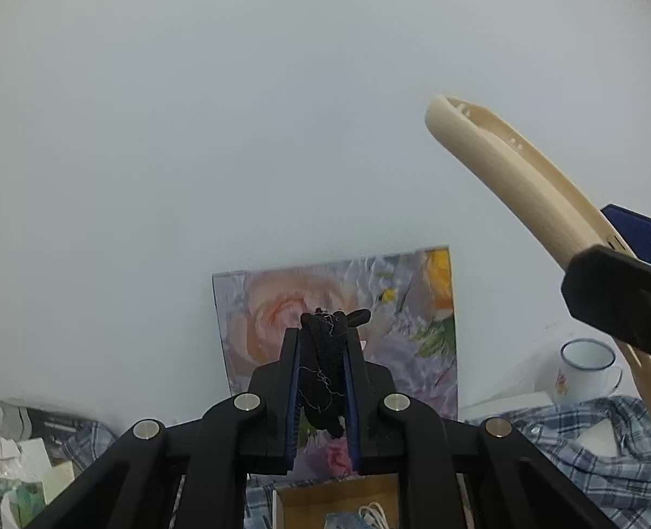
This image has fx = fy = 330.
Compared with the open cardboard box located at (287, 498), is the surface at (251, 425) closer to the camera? Yes
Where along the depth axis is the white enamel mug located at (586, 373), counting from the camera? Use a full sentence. The distance from the camera to the white enamel mug located at (586, 373) is 37.4 centimeters.
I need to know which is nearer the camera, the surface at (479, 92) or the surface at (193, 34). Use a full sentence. When the surface at (479, 92) and the surface at (193, 34) are compared by distance to the camera, the closer is the surface at (193, 34).
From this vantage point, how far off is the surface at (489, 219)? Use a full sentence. From where the picture was taken, the surface at (489, 219) is about 42.7 centimeters away.
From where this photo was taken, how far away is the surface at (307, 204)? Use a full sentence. Seen from the camera, the surface at (307, 204) lies at a depth of 39.1 centimeters.
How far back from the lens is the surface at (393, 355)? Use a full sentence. Looking through the camera, the surface at (393, 355) is about 39.5 centimeters away.
